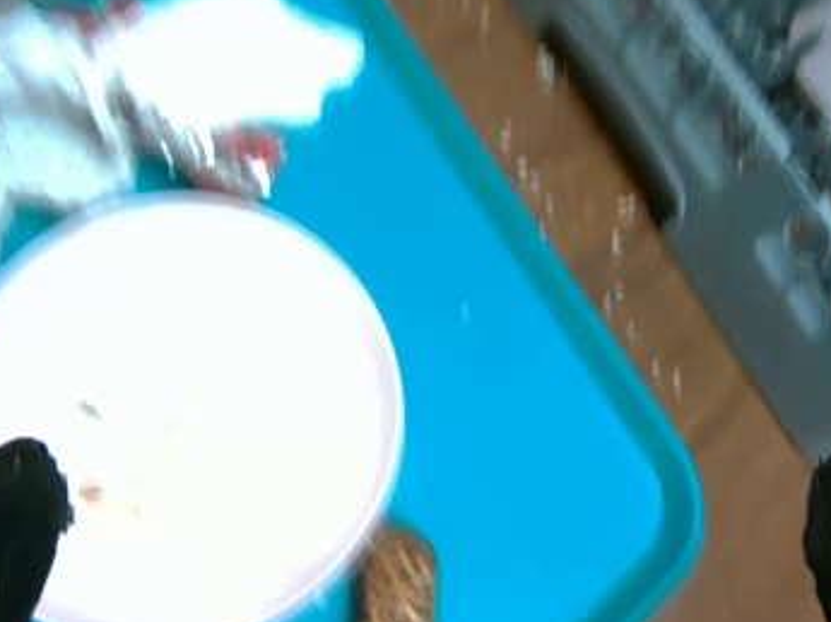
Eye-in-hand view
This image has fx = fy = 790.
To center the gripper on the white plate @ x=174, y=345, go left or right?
Left
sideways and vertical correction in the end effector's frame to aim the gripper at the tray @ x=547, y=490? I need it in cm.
Right: 5.6 centimetres, down: 22.9 centimetres
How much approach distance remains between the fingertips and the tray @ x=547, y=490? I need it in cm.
21.9 centimetres
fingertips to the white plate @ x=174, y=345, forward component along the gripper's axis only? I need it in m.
0.212 metres
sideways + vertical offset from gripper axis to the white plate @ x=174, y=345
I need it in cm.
Left: 11.6 centimetres, down: 13.6 centimetres
